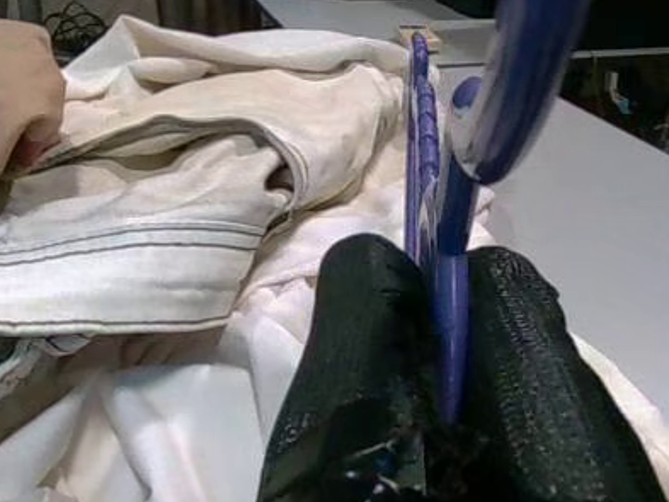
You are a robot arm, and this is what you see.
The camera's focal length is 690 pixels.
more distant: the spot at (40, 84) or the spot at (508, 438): The spot at (40, 84).
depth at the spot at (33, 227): 22.5 cm.
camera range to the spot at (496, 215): 41.6 cm.
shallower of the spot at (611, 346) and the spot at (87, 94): The spot at (611, 346).
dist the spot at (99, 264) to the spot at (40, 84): 8.2 cm.
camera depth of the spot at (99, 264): 20.7 cm.
